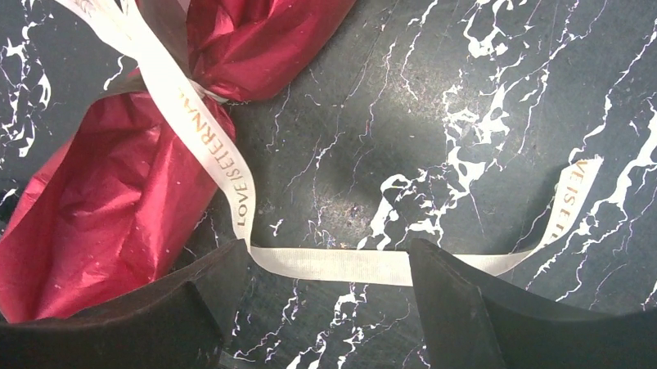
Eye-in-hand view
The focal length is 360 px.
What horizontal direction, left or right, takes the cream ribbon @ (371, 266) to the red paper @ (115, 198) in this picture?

left

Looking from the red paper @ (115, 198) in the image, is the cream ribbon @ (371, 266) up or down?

down

